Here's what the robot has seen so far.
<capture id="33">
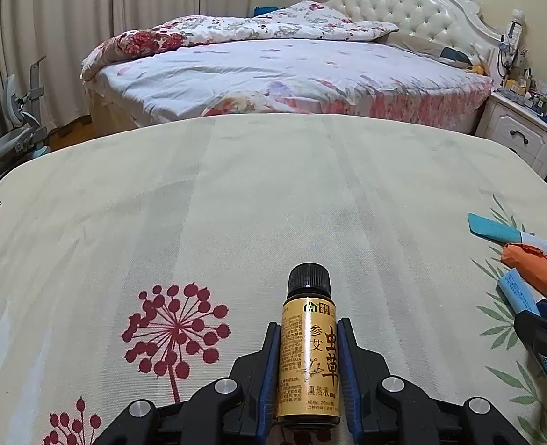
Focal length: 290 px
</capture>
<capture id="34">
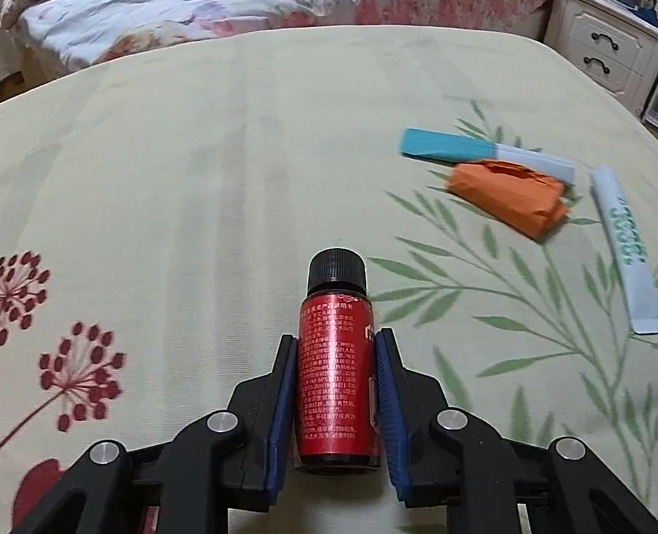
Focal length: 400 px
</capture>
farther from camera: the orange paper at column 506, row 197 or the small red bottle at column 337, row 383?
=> orange paper
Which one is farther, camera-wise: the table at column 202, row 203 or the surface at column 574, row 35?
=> surface at column 574, row 35
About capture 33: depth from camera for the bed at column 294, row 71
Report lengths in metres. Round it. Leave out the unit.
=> 0.52
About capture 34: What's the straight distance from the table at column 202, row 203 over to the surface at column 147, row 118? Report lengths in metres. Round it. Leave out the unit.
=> 0.10
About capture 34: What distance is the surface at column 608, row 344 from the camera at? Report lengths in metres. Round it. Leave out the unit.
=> 0.13
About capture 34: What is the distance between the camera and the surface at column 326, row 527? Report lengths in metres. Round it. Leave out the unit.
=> 0.10
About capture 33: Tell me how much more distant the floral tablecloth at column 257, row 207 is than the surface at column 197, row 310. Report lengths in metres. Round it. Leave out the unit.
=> 0.06
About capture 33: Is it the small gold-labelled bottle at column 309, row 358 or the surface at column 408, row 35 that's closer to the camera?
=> small gold-labelled bottle at column 309, row 358
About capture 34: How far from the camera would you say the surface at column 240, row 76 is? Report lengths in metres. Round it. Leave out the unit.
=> 0.25
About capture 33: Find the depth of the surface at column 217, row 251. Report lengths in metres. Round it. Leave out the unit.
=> 0.16
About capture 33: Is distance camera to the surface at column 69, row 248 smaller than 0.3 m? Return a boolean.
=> true
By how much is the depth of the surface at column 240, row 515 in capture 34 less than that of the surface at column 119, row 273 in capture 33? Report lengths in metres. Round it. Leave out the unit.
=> 0.05
